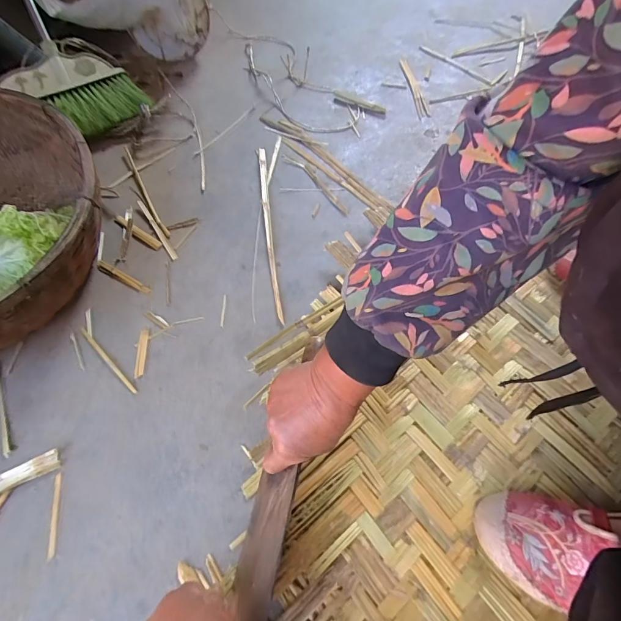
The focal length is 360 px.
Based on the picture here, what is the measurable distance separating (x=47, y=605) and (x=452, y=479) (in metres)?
0.449

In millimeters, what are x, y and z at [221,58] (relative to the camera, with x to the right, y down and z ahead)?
(-233, -660, 950)

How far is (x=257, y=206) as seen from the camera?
0.662 meters

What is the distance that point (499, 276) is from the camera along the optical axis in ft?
0.887

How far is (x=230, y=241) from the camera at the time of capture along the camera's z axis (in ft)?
2.018

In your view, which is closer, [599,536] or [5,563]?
[599,536]

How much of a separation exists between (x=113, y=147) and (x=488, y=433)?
0.860 meters

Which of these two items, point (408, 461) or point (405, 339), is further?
point (408, 461)

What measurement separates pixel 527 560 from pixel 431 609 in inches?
4.18

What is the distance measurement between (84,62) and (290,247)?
1.984ft

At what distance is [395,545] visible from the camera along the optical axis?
386 mm

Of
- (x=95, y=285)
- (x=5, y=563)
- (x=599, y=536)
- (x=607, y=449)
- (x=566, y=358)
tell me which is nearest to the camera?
(x=599, y=536)

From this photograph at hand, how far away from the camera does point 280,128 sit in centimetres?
78.3

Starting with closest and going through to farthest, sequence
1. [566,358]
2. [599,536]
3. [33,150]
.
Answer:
[599,536] → [566,358] → [33,150]

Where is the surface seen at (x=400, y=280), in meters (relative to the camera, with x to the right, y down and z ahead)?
(0.063, -0.021, 0.255)

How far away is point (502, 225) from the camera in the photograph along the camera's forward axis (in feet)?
0.737

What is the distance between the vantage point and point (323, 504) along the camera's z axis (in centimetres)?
40.8

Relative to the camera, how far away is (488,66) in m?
0.870

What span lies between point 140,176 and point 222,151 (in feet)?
0.576

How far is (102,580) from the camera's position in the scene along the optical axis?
0.379 m

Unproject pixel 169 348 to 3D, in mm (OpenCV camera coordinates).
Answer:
(-205, 55, 526)

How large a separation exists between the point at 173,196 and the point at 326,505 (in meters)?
0.582
